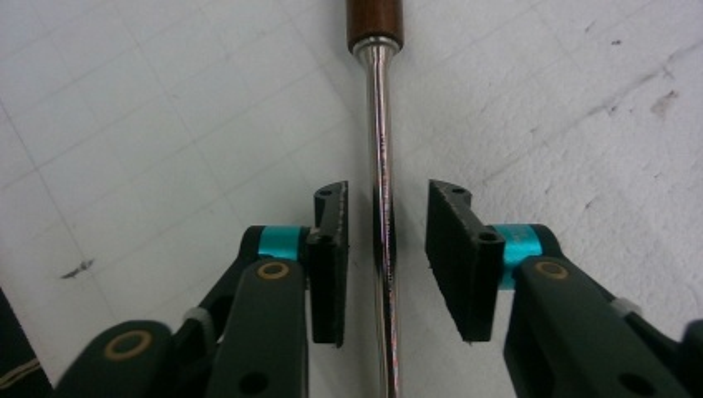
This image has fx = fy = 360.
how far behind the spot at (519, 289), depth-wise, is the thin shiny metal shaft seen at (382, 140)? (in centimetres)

4.1 centimetres

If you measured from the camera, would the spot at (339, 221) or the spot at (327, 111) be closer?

The spot at (339, 221)

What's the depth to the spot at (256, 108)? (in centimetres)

11.7 centimetres

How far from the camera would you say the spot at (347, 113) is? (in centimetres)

11.6 centimetres

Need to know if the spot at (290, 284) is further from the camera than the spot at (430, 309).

No

